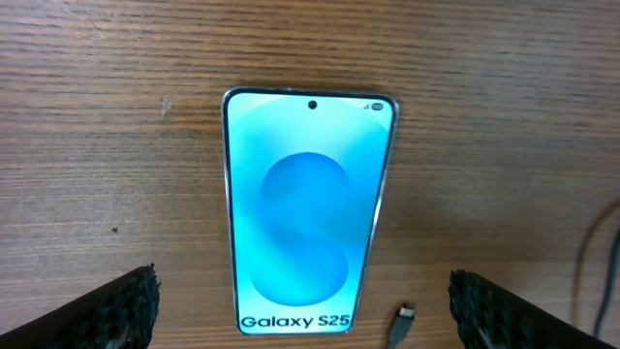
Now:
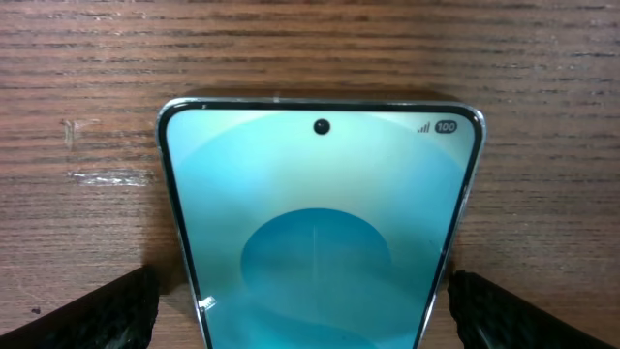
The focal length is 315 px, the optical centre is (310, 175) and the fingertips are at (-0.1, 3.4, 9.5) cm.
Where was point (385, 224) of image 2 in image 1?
[345, 162]
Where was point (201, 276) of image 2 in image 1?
[236, 199]
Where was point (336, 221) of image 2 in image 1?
[319, 161]
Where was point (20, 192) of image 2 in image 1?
[125, 142]
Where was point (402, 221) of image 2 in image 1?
[355, 161]
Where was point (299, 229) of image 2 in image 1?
[297, 165]
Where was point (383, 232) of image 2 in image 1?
[344, 167]
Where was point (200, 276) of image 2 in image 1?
[234, 197]
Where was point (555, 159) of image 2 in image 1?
[442, 130]
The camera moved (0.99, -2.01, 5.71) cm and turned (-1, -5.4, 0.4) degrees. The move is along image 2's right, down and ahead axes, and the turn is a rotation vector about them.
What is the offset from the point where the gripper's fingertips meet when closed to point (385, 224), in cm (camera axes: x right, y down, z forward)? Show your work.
In image 1: (345, 162)
Lens distortion: small
Corrected for the turn = (345, 162) rotated by (1, 5.4, -0.4) degrees = (375, 156)
Shift in y = 156 - 224 = -68 px
Pixels from centre = 156 - 175 = -19 px
Depth = (focal length · move down - pixels from centre · move ahead) / shift = (315 · (-2.01) - (-19) · 5.71) / (-68) = (-633.15 - (-108.49)) / (-68) = -524.66 / (-68) = 7.7 cm
Right of the camera = (x - centre x) · depth / focal length = (385 - 310) · 7.7 / 315 = 1.8 cm
Down from the camera = (y - centre y) · depth / focal length = (224 - 175) · 7.7 / 315 = 1.2 cm
Offset = (right, down, depth) - fingertips = (1.8, 1.2, 7.7) - (-0.1, 3.4, 9.5) = (1.9, -2.2, -1.8) cm
Between the fingers? no
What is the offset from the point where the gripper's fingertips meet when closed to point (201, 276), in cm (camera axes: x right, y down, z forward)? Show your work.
In image 1: (236, 199)
Lens distortion: small
Corrected for the turn = (236, 199) rotated by (1, 5.4, -0.4) degrees = (267, 194)
Shift in y = 194 - 276 = -82 px
Pixels from centre = 194 - 175 = 19 px
Depth = (focal length · move down - pixels from centre · move ahead) / shift = (315 · (-2.01) - 19 · 5.71) / (-82) = (-633.15 - 108.49) / (-82) = -741.64 / (-82) = 9.0 cm
Right of the camera = (x - centre x) · depth / focal length = (201 - 310) · 9.0 / 315 = -3.1 cm
Down from the camera = (y - centre y) · depth / focal length = (276 - 175) · 9.0 / 315 = 2.9 cm
Offset = (right, down, depth) - fingertips = (-3.1, 2.9, 9.0) - (-0.1, 3.4, 9.5) = (-3.0, -0.5, -0.5) cm
Between the fingers? maybe
